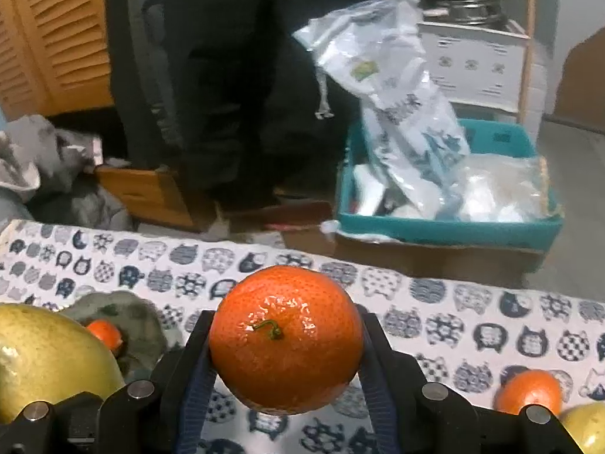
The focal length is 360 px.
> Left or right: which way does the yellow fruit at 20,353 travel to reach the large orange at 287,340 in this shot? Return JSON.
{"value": "right"}
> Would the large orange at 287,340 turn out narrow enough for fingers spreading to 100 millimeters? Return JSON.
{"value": true}
